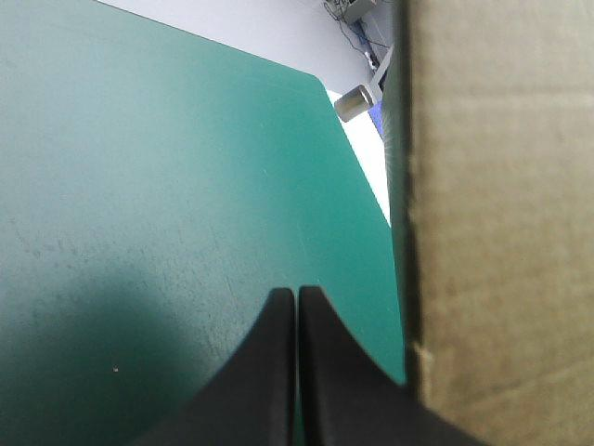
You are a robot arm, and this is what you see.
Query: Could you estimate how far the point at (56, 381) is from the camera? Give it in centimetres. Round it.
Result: 31
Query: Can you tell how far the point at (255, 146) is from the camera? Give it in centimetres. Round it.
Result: 63
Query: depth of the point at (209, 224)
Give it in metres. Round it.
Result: 0.49
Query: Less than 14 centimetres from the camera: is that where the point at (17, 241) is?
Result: No
